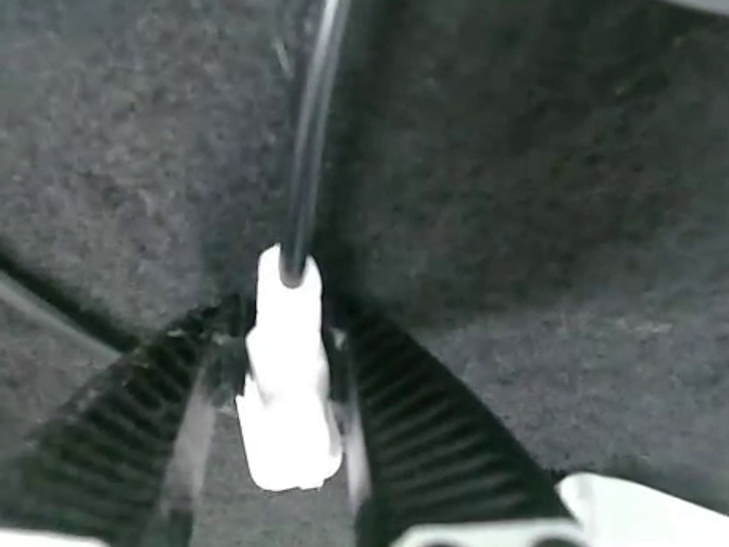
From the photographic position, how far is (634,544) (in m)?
0.16

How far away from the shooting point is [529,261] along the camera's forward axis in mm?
114

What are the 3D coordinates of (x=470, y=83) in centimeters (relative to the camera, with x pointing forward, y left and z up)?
(8.9, -1.3, 2.4)

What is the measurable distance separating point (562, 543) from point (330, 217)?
50mm

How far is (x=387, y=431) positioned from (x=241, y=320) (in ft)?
0.11

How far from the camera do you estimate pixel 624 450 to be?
0.16 metres

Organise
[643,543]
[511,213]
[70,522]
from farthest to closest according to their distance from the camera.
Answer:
1. [643,543]
2. [511,213]
3. [70,522]

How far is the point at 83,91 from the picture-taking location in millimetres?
86

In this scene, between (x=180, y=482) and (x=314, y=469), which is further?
(x=314, y=469)

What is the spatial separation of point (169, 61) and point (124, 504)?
0.173ft

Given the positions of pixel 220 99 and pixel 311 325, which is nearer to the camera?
pixel 220 99

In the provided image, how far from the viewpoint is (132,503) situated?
0.08 meters

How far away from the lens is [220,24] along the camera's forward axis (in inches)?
3.19

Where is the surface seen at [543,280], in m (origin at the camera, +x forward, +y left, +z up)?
(0.117, -0.028, -0.001)

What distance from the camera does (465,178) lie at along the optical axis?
101 millimetres

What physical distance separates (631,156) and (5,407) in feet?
0.39

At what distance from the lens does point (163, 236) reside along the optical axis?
105mm

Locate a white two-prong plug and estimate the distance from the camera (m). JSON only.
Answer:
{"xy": [288, 398], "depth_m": 0.118}
